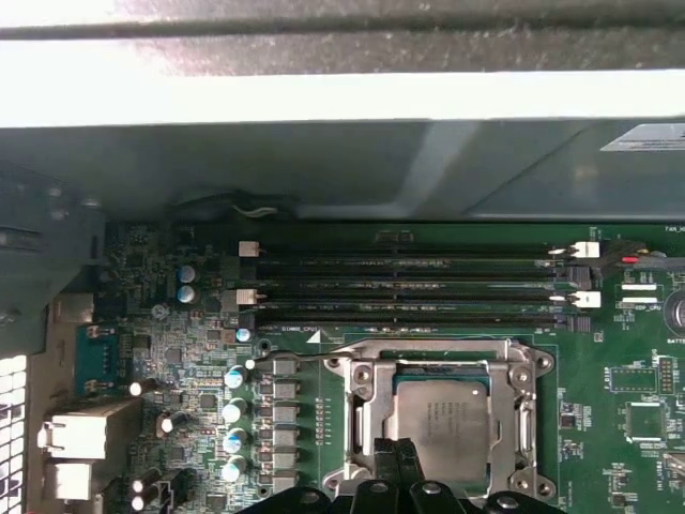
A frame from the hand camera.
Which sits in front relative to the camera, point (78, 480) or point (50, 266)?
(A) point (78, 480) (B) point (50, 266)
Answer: B
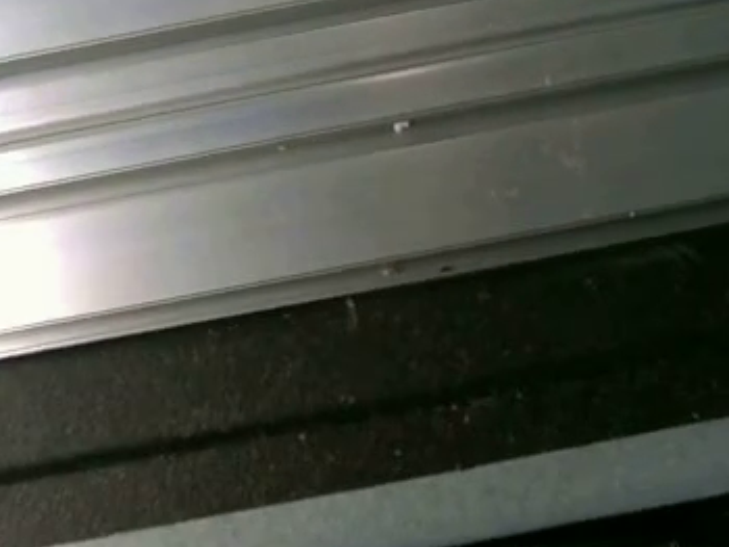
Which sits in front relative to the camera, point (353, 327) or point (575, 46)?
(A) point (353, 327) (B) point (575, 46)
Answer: A
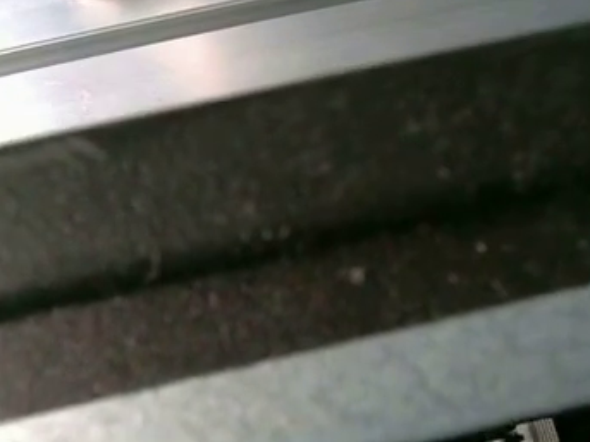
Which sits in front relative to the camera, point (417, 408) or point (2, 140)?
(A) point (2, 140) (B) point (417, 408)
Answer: B
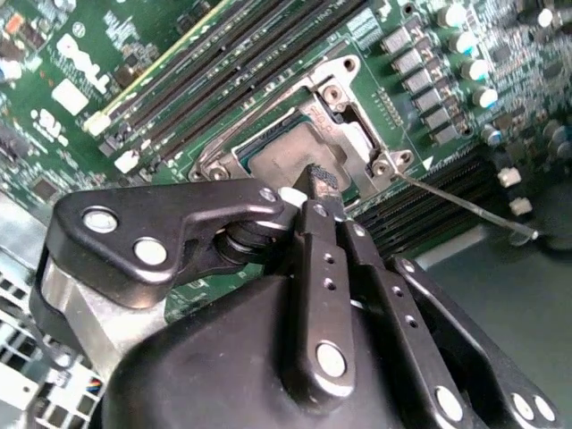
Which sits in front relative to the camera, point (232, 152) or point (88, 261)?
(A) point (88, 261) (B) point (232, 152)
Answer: A
